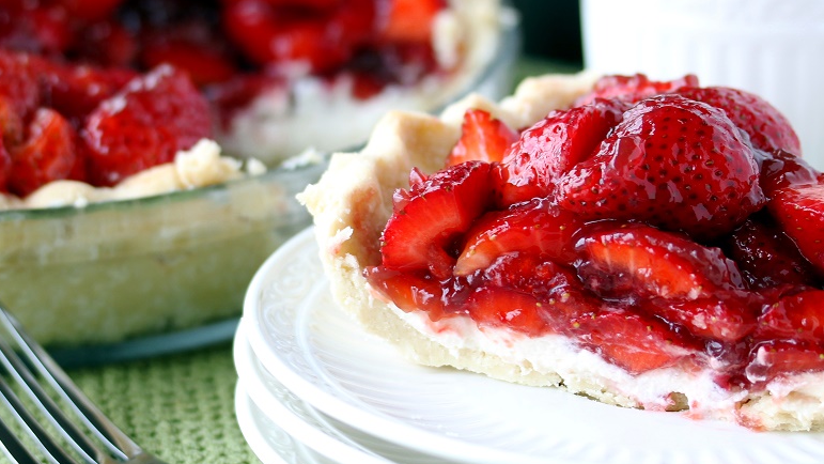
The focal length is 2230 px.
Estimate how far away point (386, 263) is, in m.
0.395
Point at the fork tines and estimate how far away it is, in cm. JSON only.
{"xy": [28, 402], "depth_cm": 43.8}
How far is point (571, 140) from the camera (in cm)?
38.8
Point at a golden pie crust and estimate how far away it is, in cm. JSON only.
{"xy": [555, 357], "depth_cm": 38.6}
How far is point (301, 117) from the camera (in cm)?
58.7
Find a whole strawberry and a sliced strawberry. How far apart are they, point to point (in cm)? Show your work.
Whole strawberry: pixel (669, 171), depth ≈ 37.6 cm
Sliced strawberry: pixel (572, 315), depth ≈ 38.1 cm
Gap across the image ≈ 2.9 cm
Depth gap = 38.1 − 37.6 = 0.5 cm
Straight-line distance = √(gap across the image² + depth gap²) = √(2.9² + 0.5²) = 2.9 cm
